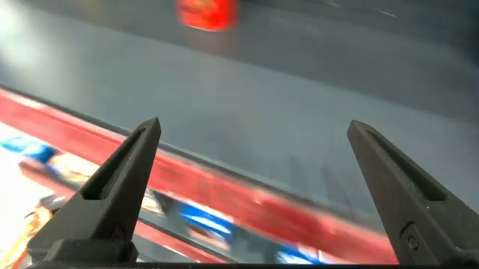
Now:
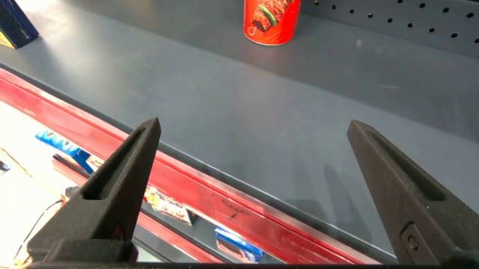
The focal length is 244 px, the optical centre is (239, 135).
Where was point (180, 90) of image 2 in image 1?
[122, 74]
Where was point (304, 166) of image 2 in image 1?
[232, 129]
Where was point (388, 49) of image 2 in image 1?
[316, 27]
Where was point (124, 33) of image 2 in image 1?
[70, 28]
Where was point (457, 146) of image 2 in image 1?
[368, 103]
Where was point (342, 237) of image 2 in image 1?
[262, 185]
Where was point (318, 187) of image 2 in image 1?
[243, 146]
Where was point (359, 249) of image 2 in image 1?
[277, 192]
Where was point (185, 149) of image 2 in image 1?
[125, 124]
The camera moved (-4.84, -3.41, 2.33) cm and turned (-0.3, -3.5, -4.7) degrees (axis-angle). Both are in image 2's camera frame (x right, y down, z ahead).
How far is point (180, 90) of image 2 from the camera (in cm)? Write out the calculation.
In image 1: (122, 74)
Lens distortion: small
With the camera's turn undone = (122, 74) rotated by (0.3, 3.5, 4.7) degrees = (145, 66)
Parallax in x = 145 − 180 = -35 px
Pixels from centre = 145 − 239 = -94 px
Depth = (focal length × move right − pixels from centre × move ahead) / parallax = (244 × (-4.84) − (-94) × 2.33) / (-35) = (-1180.96 − (-219.02)) / (-35) = -961.94 / (-35) = 27.5 cm
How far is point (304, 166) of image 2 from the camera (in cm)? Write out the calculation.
In image 1: (232, 129)
Lens distortion: small
With the camera's turn undone = (232, 129) rotated by (0.3, 3.5, 4.7) degrees = (247, 128)
Parallax in x = 247 − 304 = -57 px
Pixels from centre = 247 − 239 = 8 px
Depth = (focal length × move right − pixels from centre × move ahead) / parallax = (244 × (-4.84) − 8 × 2.33) / (-57) = (-1180.96 − 18.64) / (-57) = -1199.6 / (-57) = 21.0 cm
